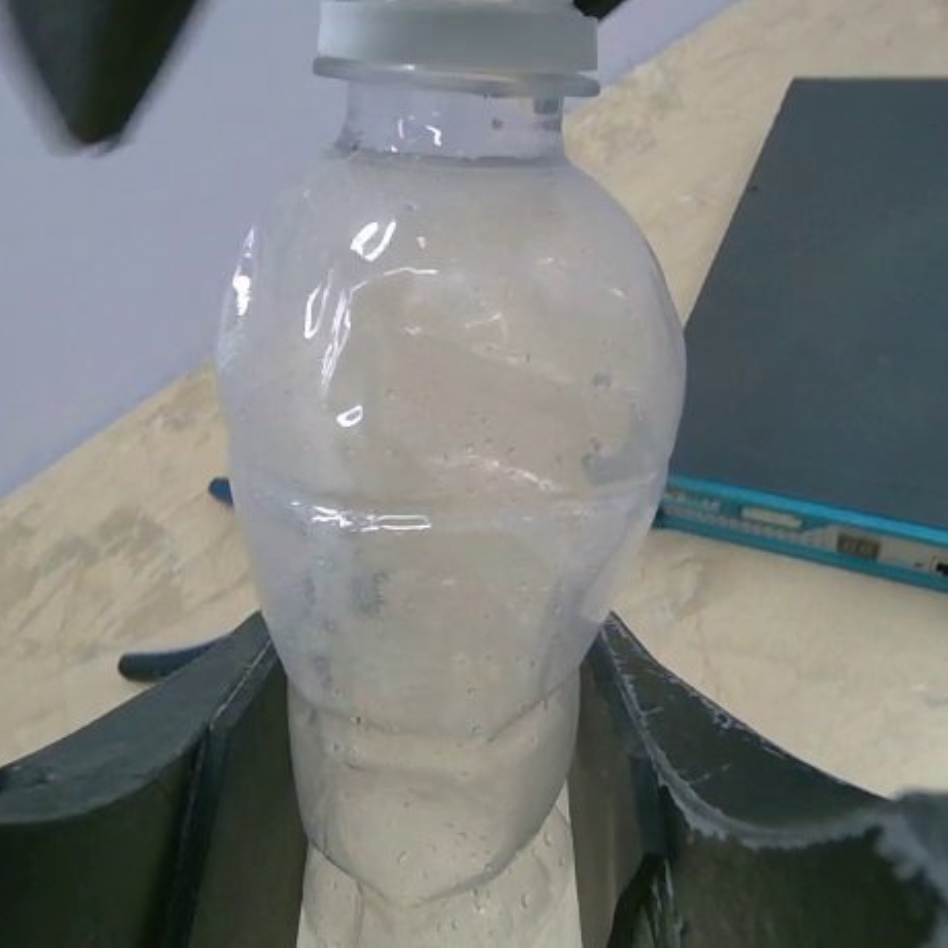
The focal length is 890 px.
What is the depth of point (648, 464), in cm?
10.4
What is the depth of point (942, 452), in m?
0.351
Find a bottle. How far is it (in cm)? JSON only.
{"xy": [448, 361], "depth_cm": 9.1}
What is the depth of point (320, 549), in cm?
9.6
